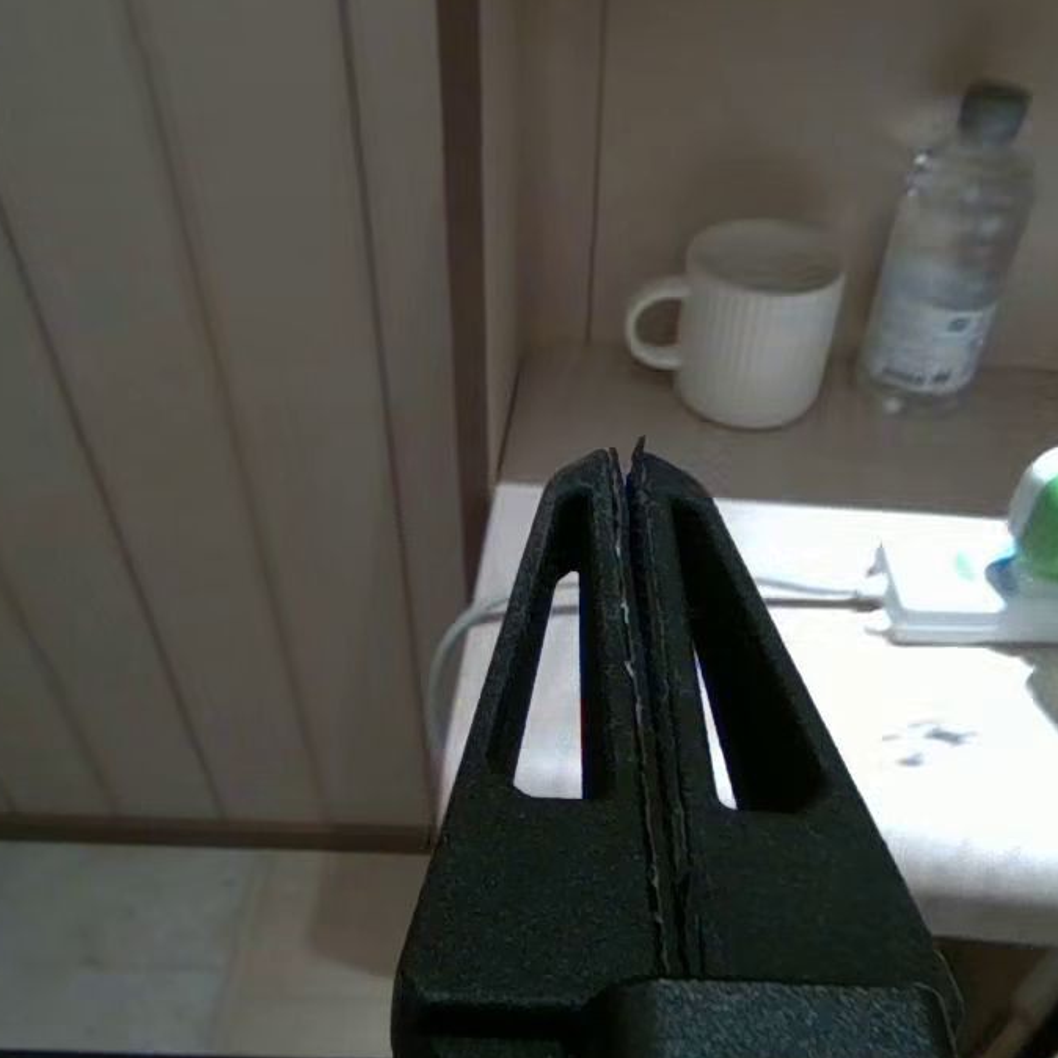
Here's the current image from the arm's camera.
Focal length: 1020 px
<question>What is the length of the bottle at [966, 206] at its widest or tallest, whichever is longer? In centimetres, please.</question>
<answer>About 18.2 cm.</answer>
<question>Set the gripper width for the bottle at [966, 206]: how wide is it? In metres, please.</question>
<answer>About 0.065 m.</answer>
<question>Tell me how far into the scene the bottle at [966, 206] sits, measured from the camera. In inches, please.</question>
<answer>About 21.0 in.</answer>
